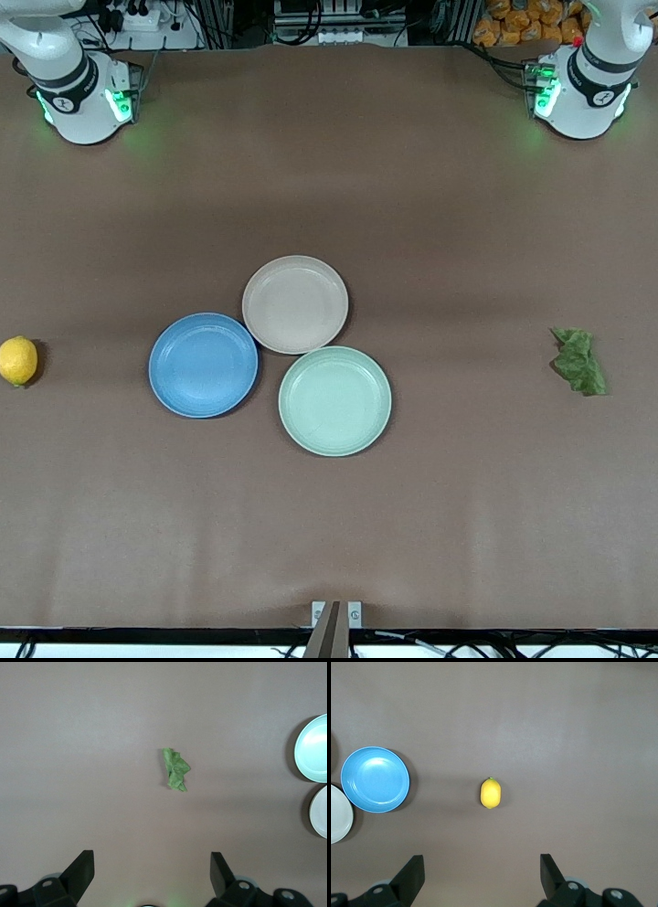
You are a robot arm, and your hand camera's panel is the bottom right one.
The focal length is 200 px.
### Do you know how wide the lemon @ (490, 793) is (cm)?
around 6 cm

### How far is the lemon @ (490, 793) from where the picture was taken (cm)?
around 56 cm

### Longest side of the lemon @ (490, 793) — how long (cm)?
around 9 cm

